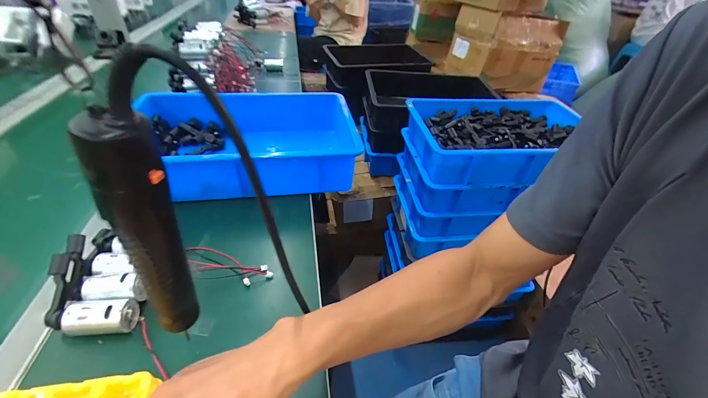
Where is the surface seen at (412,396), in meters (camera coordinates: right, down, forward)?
(0.082, 0.276, 0.437)

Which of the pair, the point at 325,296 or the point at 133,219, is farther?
the point at 325,296

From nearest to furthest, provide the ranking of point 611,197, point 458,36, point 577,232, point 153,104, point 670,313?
1. point 670,313
2. point 611,197
3. point 577,232
4. point 153,104
5. point 458,36

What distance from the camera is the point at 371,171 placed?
3.628ft

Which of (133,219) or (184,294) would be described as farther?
(184,294)

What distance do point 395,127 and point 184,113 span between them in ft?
1.85

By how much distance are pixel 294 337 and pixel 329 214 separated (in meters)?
0.96

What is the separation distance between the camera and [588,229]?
24.4 centimetres

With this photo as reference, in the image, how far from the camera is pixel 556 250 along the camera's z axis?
0.27m

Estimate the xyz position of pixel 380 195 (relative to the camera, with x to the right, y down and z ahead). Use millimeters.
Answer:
(91, -10, 1049)

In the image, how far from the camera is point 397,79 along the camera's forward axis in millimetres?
1082

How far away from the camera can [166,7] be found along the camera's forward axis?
220.2 centimetres

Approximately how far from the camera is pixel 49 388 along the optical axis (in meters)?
0.28

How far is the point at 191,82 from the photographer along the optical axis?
708mm

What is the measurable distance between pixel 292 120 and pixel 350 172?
10.43 inches

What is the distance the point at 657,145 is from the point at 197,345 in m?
0.44

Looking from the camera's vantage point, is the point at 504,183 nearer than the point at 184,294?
No

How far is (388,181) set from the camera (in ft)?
3.45

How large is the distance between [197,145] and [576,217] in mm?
632

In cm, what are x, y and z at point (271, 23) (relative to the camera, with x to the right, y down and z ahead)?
(-42.4, -90.3, 160.1)

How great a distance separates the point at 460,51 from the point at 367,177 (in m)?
0.72

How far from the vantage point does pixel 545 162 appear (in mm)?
636

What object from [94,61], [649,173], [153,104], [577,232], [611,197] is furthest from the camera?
[94,61]
